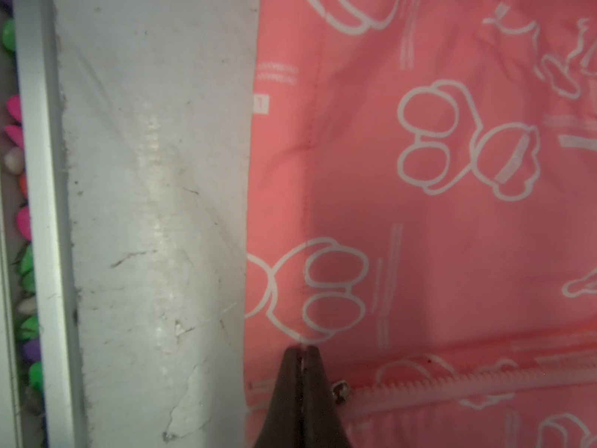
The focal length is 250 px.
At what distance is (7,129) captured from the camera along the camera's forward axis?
0.286 feet

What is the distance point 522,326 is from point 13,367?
0.200 metres

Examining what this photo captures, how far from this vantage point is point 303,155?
0.096 metres

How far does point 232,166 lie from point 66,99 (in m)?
0.062

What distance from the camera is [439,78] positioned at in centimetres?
9.8

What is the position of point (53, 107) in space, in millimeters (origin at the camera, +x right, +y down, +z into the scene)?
(-87, -39, 88)

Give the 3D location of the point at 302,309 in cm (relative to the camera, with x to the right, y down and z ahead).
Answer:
(0.2, 3.2, 10.1)

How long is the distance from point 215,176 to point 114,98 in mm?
44

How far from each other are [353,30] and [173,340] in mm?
128

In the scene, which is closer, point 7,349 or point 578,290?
point 7,349

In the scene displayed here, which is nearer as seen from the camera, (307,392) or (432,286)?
(307,392)

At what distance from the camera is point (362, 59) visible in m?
0.093

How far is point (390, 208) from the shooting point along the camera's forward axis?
10.1 centimetres

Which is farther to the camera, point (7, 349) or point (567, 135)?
point (567, 135)

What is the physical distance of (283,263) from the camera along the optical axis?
0.099 metres

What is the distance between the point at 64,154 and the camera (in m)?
0.090

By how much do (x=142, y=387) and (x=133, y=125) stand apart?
9.2 centimetres

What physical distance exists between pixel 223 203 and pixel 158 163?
2.7 cm

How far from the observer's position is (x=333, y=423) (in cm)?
6.2

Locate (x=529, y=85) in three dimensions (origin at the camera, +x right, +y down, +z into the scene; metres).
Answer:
(0.097, -0.054, 0.104)

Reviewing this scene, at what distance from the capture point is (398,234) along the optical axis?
0.102m
